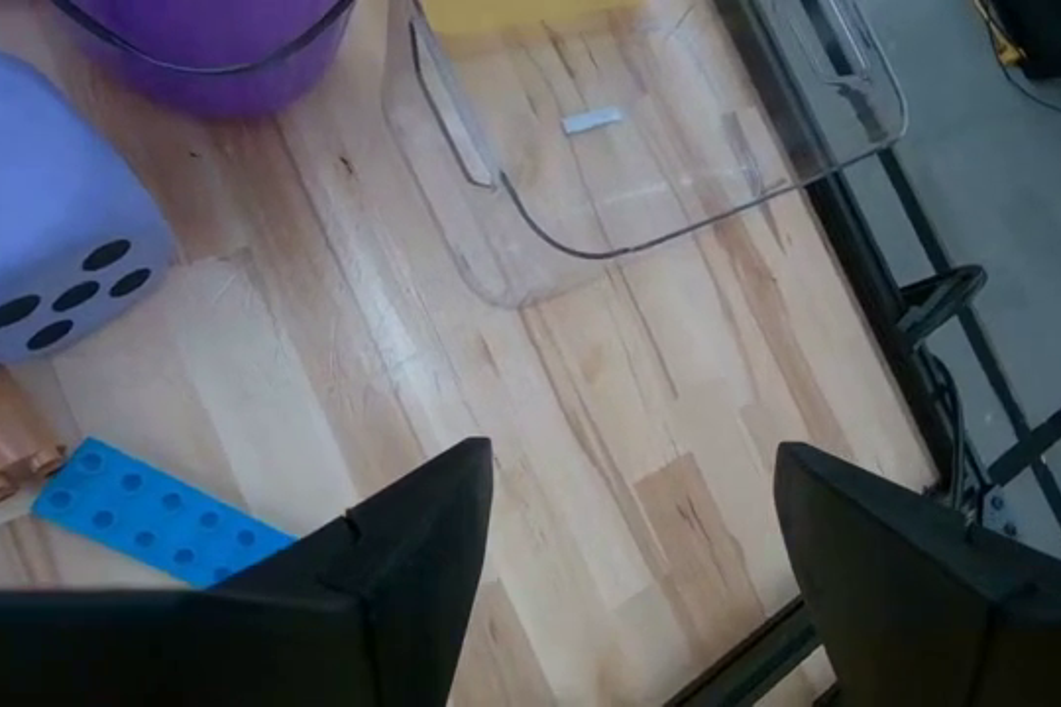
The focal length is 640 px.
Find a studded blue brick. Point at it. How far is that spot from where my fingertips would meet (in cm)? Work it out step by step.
Where the fingertips would meet: pixel (639, 465), depth ≈ 10.9 cm
Studded blue brick: pixel (114, 499), depth ≈ 24.9 cm
Forward = object depth - fingertip depth = 24.9 - 10.9 = 14.0 cm
Right of the fingertips ≈ -19.2 cm
Down from the fingertips ≈ 3.8 cm
Total distance = √(forward² + right² + down²) = √(14.0² + (-19.2)² + 3.8²) = 24.1 cm
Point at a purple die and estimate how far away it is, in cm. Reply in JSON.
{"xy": [57, 232], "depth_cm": 20.5}
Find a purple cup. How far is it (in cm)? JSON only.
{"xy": [224, 57], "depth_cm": 23.3}
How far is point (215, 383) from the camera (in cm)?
28.3
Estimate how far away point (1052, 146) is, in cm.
228.2
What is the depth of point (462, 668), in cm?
29.8
